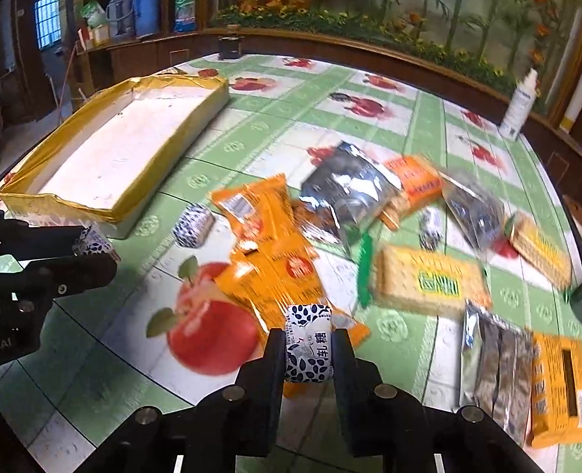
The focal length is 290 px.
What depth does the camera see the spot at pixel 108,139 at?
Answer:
Somewhere near 31.7 cm.
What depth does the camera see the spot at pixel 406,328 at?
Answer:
Somewhere near 17.3 cm.
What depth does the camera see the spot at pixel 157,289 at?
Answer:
Somewhere near 18.0 cm.
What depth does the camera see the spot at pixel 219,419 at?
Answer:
Somewhere near 6.0 cm.
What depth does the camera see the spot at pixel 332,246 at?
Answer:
Somewhere near 21.6 cm.
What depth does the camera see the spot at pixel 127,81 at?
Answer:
Somewhere near 36.6 cm.
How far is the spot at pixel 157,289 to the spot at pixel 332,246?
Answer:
Around 13.1 cm.
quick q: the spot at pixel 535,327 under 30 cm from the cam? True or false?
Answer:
true
